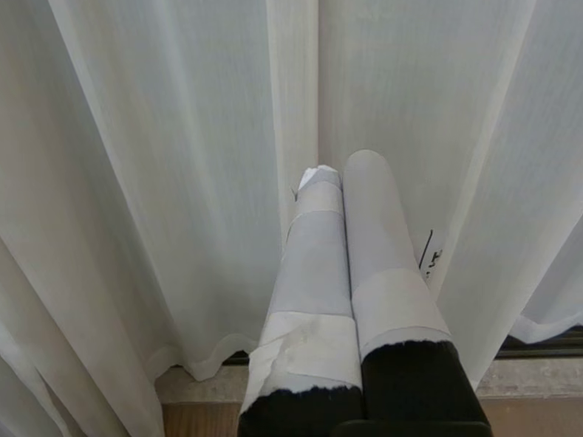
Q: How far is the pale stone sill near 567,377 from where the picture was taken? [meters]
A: Maybe 0.835 meters.
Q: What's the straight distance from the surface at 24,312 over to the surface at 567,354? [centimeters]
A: Straight line: 87.4 centimeters.
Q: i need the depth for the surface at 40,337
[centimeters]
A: Approximately 50.2 centimeters.
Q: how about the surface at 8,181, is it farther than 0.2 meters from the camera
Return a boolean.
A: True
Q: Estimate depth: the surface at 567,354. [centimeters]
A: 86.1 centimeters, roughly.
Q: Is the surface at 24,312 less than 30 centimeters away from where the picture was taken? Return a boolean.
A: False
